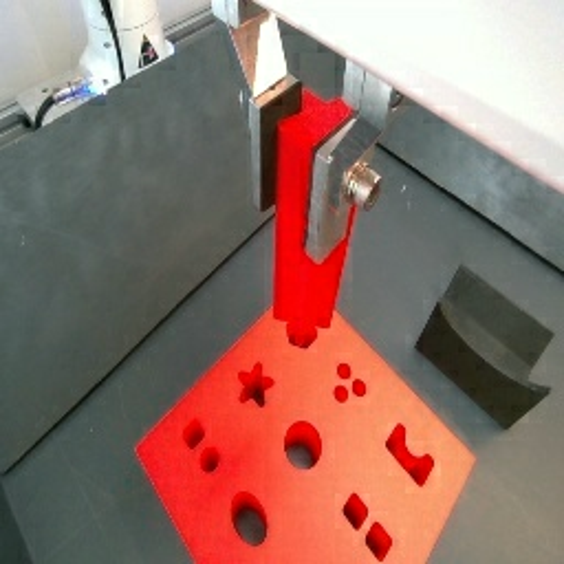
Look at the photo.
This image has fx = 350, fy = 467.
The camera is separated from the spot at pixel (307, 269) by 167 mm.
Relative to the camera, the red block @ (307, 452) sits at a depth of 355 mm.
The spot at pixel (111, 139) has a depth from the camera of 391 mm.
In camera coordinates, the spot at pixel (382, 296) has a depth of 469 mm.
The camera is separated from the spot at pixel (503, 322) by 431 mm.
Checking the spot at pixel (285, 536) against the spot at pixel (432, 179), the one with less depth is the spot at pixel (285, 536).
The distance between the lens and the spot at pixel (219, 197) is 477 mm.
